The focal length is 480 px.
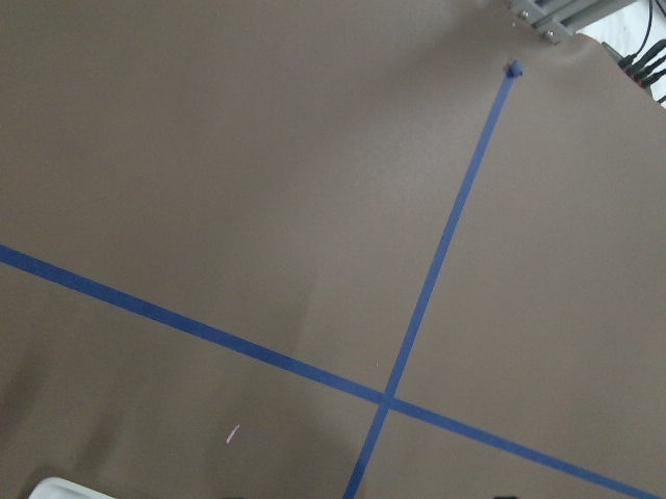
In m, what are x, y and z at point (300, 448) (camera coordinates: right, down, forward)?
(-0.026, 0.153, 0.377)

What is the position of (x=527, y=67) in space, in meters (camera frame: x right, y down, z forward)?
(0.183, -0.176, 0.458)

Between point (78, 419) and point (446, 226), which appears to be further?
point (446, 226)

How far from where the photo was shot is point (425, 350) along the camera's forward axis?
417 mm

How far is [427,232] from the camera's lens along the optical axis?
41.9 cm

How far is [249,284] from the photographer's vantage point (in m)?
0.363

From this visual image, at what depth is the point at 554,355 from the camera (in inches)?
18.45

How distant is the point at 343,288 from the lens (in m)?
0.391

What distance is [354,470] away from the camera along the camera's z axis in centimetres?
39.3

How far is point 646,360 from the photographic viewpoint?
51.5 centimetres

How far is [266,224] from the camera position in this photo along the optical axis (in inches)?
14.51

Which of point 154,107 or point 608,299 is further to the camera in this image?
point 608,299

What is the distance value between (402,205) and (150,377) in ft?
0.777

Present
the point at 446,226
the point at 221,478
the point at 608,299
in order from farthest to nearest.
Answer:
1. the point at 608,299
2. the point at 446,226
3. the point at 221,478

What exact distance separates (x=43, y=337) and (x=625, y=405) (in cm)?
53.9

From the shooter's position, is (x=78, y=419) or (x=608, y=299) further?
(x=608, y=299)

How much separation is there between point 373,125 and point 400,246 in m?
0.104

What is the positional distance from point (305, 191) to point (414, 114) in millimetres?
120

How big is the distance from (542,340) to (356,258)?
21.0cm

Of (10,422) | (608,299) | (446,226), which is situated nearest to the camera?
(10,422)

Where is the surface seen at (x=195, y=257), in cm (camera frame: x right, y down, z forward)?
(-10.0, 0.4, 35.0)

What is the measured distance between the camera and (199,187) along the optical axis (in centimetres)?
35.1

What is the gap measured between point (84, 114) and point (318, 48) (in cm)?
18.0
